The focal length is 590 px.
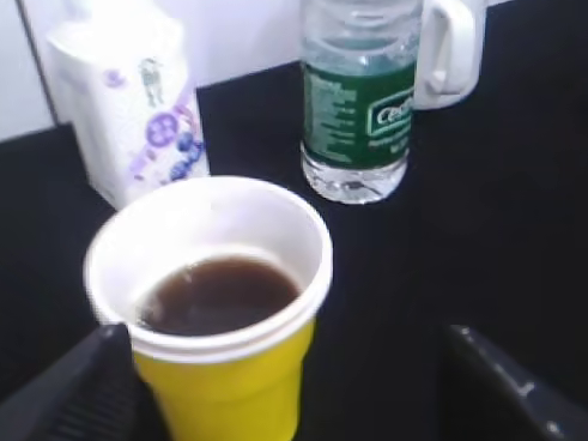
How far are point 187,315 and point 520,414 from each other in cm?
12.4

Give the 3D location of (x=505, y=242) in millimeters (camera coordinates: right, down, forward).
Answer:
(104, 11, 295)

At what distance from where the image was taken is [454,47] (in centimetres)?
35.7

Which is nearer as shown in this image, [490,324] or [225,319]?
[225,319]

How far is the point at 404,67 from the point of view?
281 millimetres

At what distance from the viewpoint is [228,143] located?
37.3 cm

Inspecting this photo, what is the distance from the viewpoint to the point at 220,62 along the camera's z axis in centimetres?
44.1

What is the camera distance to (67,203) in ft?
1.082

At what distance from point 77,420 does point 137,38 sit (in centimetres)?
23.2

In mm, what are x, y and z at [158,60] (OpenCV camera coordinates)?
(-66, -78, 284)

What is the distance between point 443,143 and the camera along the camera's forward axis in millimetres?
365

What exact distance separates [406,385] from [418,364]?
1.1 cm

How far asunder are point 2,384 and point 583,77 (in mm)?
407

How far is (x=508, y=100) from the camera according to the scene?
1.323ft

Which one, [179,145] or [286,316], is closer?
[286,316]

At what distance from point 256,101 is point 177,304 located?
250 millimetres

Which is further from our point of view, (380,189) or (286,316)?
(380,189)

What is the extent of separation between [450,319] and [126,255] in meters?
0.145

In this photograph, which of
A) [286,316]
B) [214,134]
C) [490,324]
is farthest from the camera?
[214,134]

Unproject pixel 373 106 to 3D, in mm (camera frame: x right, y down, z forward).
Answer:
(38, -55, 285)

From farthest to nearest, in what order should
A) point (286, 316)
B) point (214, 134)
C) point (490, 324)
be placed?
1. point (214, 134)
2. point (490, 324)
3. point (286, 316)

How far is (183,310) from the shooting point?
187 millimetres

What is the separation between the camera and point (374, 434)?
219 mm
